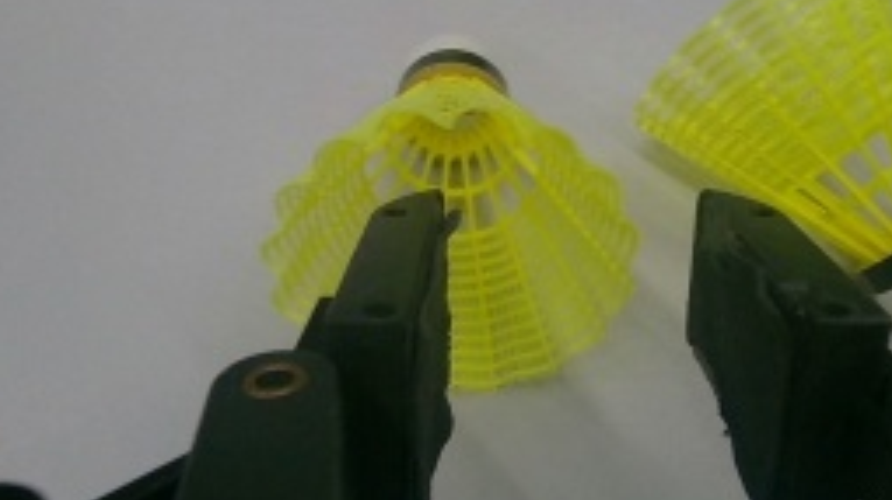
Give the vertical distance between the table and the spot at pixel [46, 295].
~0.0cm
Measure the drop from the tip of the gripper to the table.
~5.3cm
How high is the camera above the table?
~14.8cm
